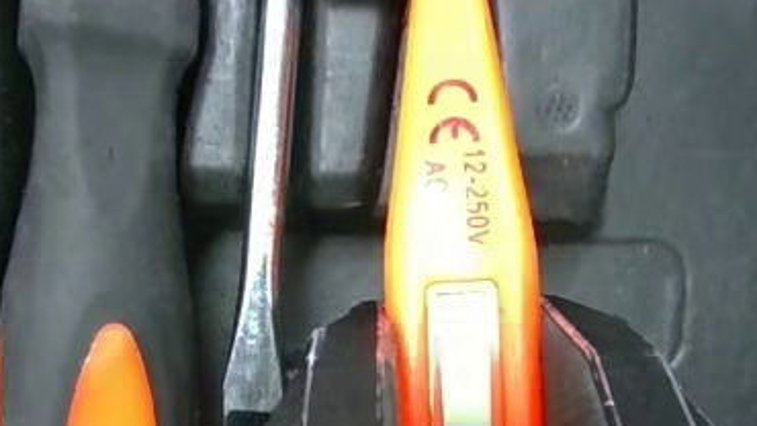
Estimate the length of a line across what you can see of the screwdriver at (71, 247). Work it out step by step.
Real size: about 2.1 cm
Opposite edges: (12, 247), (182, 248)
Size in the image = sqrt((182 - 12)^2 + (248 - 247)^2) = 170 px
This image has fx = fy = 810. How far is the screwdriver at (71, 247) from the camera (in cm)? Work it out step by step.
Depth = focal length * real size / size in the image = 810 * 2.1 / 170 = 10.0 cm
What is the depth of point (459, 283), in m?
0.092
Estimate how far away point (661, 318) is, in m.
0.124
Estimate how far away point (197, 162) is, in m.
0.104
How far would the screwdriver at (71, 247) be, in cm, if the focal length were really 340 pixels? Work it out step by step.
Depth = focal length * real size / size in the image = 340 * 2.1 / 170 = 4.2 cm
